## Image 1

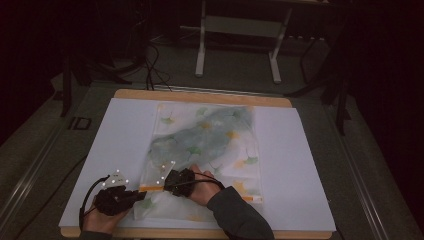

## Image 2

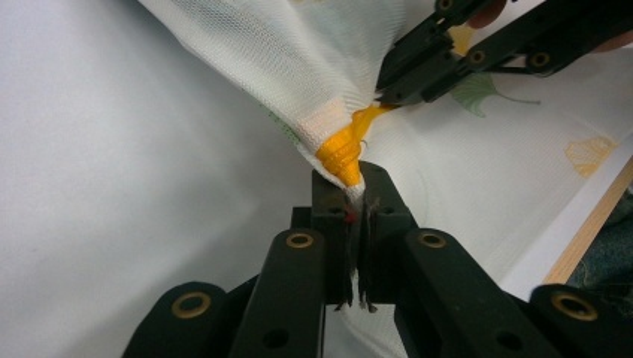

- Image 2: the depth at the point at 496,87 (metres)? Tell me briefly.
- Around 0.204 meters.
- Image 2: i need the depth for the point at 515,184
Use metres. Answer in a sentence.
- I'd say 0.180 meters.
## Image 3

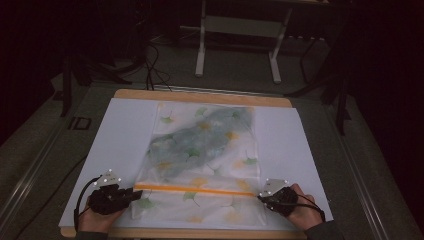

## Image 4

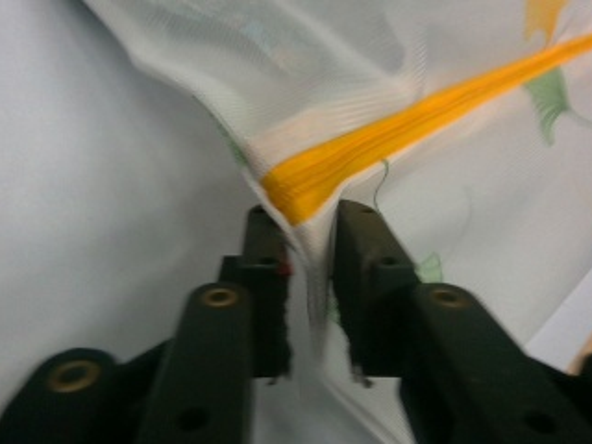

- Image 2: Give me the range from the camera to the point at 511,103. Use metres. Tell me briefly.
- 0.202 meters, roughly.
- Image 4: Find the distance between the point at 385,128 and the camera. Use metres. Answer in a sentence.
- That's 0.174 meters.
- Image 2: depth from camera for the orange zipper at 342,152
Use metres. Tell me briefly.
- 0.094 meters, roughly.
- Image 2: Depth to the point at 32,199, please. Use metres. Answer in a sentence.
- The point at 32,199 sits about 0.116 meters away.
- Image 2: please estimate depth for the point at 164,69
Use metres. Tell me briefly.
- Roughly 0.150 meters.
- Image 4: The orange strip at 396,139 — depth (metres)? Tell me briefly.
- Close to 0.176 meters.
